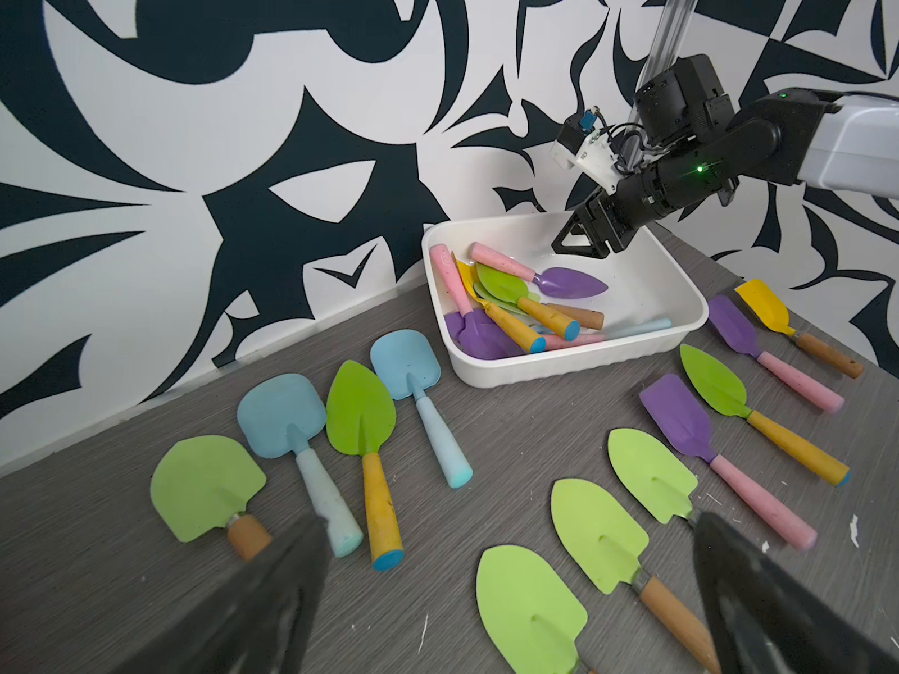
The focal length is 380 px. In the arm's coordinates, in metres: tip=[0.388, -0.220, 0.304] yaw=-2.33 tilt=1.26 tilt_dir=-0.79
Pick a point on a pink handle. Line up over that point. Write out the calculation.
Pink handle: at (789, 525)
Where the gripper would land: (467, 668)
Offset right in the picture ≈ 0.306 m
Offset up in the picture ≈ 0.099 m
Picture right, in the arm's axes = (cos(yaw), sin(yaw)) = (cos(-2.33), sin(-2.33)) = (-0.688, -0.725)
Picture up, in the arm's axes = (-sin(yaw), cos(yaw)) = (0.725, -0.688)
Move = offset right × picture right + offset up × picture up = 0.306 × (-0.688, -0.725) + 0.099 × (0.725, -0.688) = (-0.139, -0.290) m
New position = tip + move = (0.388, -0.220) + (-0.139, -0.290) = (0.249, -0.510) m
Distance to move = √((-0.139)² + (-0.290)²) = 0.322 m
Lined up already (within 0.02 m)? 0.322 ≥ 0.02, so no
